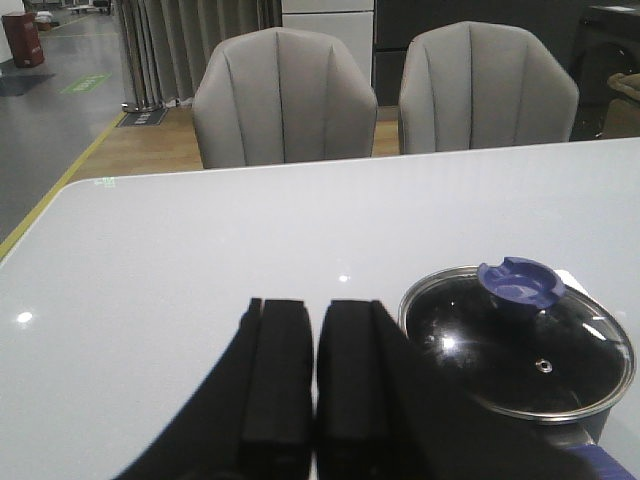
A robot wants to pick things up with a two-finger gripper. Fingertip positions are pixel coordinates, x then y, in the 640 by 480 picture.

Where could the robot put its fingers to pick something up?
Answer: [[458, 299], [574, 327]]

